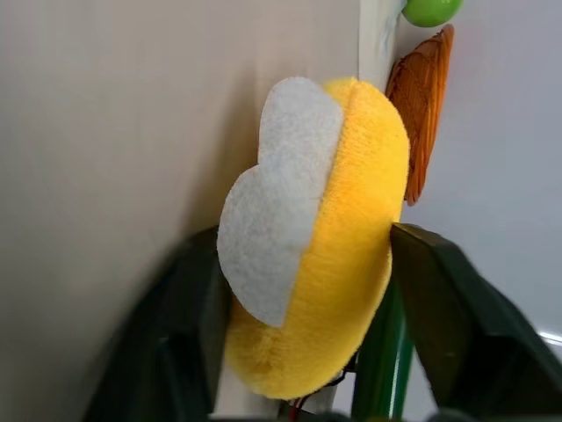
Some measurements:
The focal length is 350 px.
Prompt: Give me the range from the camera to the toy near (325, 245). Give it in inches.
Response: The toy near (325, 245) sits about 3 in away.

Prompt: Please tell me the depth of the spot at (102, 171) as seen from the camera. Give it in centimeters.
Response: Around 6 cm.

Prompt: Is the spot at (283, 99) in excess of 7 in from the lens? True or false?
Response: false

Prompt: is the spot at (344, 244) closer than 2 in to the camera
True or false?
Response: false

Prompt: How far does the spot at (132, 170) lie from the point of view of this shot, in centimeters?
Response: Roughly 6 cm.

